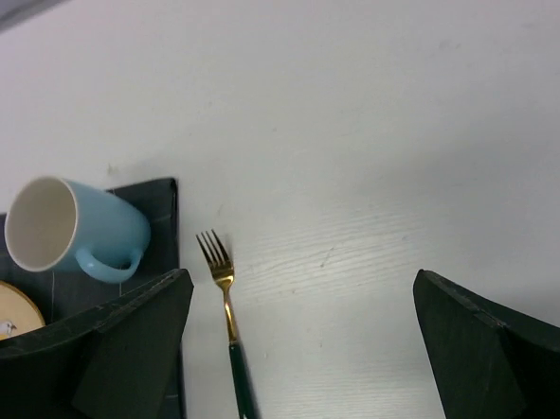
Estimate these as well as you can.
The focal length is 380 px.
> If a cursor that belongs on the mug near (81, 229) sat on the fork near (215, 254) instead, which way would it be off, right or left?
right
> Would it be wrong to deny that the mug near (81, 229) is to the right of the fork near (215, 254), from the camera's perspective?
no
